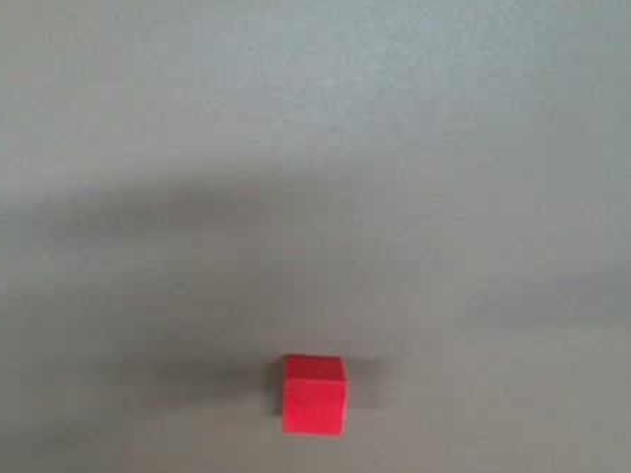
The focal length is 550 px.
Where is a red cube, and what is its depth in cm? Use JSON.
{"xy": [316, 377], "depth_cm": 31.5}
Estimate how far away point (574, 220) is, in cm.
31.4
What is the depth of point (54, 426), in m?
0.36
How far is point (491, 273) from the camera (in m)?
0.33
